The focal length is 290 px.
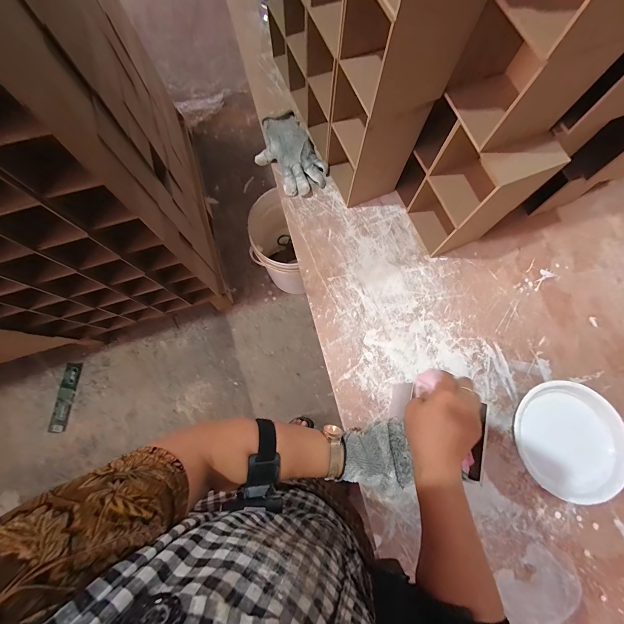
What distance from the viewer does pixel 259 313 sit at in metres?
1.295

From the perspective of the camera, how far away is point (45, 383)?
1.281 meters

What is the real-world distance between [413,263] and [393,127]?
0.246 meters

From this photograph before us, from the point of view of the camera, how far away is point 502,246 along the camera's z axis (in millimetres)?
593

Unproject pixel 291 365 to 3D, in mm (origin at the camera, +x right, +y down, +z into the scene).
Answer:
(-86, 225, 1223)

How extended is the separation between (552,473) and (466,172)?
49.2 cm

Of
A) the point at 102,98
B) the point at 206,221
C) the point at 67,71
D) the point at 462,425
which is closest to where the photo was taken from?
the point at 462,425

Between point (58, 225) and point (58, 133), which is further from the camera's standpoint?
point (58, 225)

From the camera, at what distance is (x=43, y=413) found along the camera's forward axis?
1.280 m

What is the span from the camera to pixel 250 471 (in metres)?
0.322

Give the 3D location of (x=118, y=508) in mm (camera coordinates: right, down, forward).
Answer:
(-139, 141, 210)

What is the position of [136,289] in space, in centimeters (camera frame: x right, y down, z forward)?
(-55.6, -7.2, 92.7)

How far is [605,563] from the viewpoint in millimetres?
458

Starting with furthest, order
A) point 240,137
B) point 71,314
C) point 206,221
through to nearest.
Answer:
1. point 240,137
2. point 206,221
3. point 71,314

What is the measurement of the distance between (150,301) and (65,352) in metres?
0.586

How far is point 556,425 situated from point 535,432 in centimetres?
3.5

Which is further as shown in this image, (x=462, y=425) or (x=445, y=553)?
(x=462, y=425)

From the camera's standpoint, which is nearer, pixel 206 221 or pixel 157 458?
pixel 157 458

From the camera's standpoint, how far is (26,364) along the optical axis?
124.5 centimetres

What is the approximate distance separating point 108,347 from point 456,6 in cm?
154.9

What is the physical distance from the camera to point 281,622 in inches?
6.70

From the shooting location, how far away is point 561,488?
43.9 cm

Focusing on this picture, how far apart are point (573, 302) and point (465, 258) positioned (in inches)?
8.61
